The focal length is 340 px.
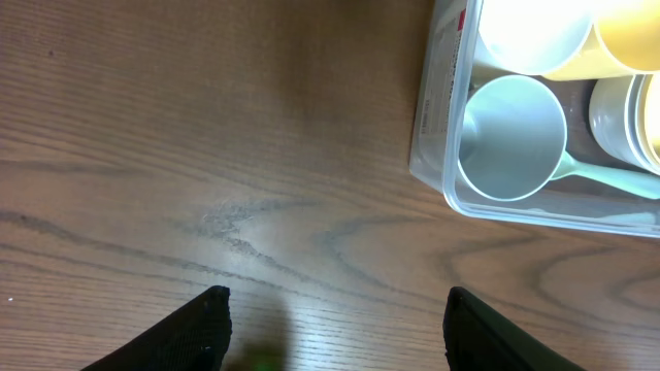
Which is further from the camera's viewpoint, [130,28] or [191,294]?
[191,294]

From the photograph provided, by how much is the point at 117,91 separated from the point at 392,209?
240 mm

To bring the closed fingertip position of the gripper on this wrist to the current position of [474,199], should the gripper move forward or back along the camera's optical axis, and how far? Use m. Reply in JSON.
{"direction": "forward", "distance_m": 0.108}

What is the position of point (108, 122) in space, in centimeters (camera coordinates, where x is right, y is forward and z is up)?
(-17.2, 25.5, 4.9)

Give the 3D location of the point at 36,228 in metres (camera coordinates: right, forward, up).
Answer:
(-0.232, 0.260, -0.033)

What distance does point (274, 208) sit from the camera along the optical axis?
11.12 inches

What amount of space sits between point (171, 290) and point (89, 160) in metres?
0.123

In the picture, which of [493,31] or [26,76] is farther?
[26,76]

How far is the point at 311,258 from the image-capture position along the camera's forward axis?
29.4 centimetres

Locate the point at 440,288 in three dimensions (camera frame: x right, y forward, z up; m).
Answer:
(0.102, 0.314, -0.096)

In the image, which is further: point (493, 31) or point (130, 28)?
point (130, 28)

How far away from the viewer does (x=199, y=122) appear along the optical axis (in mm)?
264

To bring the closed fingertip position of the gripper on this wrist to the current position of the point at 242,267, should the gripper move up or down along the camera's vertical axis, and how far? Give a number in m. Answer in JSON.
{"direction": "down", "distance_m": 0.036}

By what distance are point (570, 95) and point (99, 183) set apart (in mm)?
407

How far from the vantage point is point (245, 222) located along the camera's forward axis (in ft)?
0.922

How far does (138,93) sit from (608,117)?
37.5cm

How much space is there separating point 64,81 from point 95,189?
82mm

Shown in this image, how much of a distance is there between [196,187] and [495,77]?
23.4cm

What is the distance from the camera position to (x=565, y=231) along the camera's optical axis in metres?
0.322

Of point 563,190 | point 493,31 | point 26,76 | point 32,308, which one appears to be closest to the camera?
point 493,31

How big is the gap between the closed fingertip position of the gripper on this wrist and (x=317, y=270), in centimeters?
20.5

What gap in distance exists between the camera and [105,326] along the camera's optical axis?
279 mm

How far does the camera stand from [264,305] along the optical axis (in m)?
0.295

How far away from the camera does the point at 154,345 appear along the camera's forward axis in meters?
0.062

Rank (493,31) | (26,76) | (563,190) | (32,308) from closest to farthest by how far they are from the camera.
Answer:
(493,31), (26,76), (32,308), (563,190)

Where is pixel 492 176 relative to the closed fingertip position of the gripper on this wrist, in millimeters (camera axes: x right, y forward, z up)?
(117, 147, 41)

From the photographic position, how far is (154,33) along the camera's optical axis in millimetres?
250
